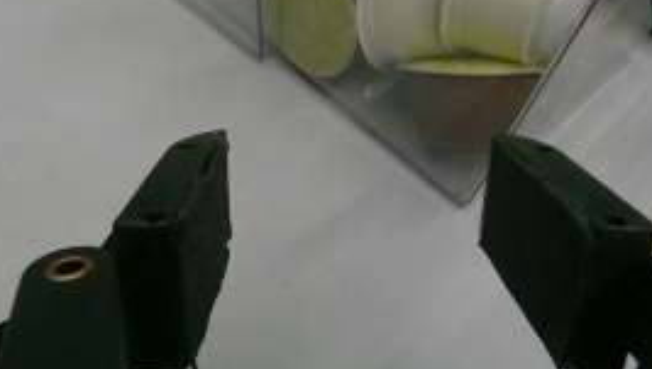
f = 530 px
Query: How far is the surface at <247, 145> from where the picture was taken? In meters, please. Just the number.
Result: 0.257
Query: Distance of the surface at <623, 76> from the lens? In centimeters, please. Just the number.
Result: 31.7
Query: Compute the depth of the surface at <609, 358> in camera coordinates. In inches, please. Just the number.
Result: 3.1
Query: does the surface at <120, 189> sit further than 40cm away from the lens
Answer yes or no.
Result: No
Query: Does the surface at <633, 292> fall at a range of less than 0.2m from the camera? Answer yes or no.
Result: Yes
